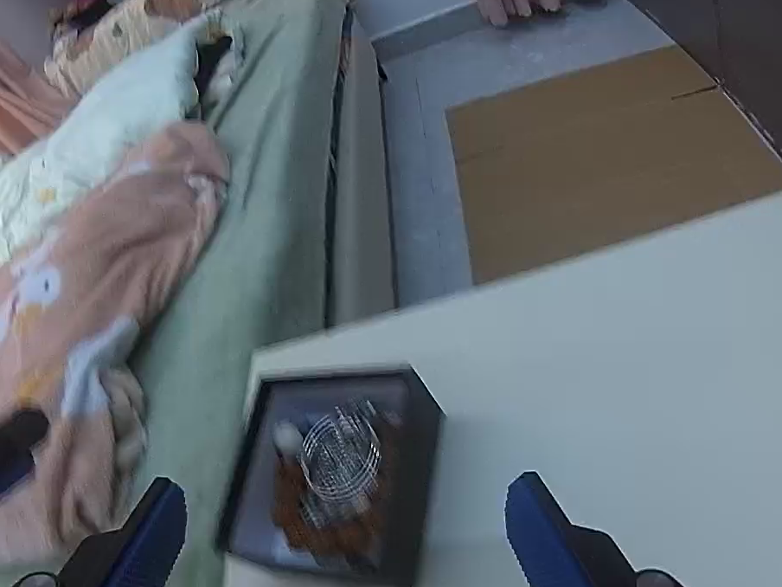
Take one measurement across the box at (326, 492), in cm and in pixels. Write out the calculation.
Real size ≈ 12.3 cm
Edges: (314, 574), (346, 372)
Apparent size = √((346 − 314)² + (574 − 372)²) = 205 px
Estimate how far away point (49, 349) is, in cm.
48.7
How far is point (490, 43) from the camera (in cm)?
143.0
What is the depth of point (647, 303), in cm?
29.7
